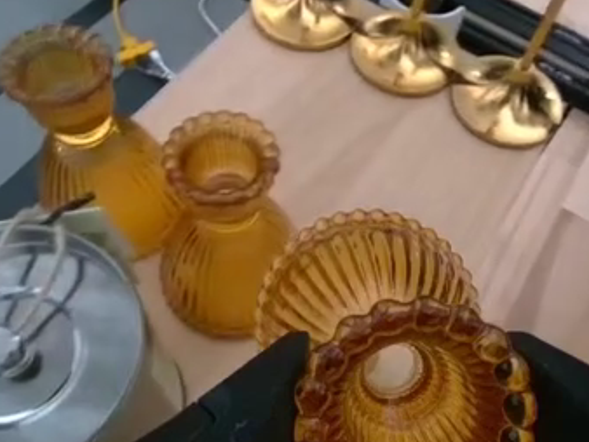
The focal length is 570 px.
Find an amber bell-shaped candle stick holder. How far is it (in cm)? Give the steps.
Location: (232, 232)
Opposite edges: (176, 223), (289, 226)
Apparent span = sqrt((289 - 176)**2 + (226 - 223)**2) = 113 px
Actual span ~ 4.6 cm
Depth = focal length * actual span / apparent span = 570 * 4.6 / 113 = 23.2 cm
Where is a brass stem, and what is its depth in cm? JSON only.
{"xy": [534, 47], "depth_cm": 30.5}
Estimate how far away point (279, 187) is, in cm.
29.0
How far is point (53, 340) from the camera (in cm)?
16.2
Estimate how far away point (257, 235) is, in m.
0.227
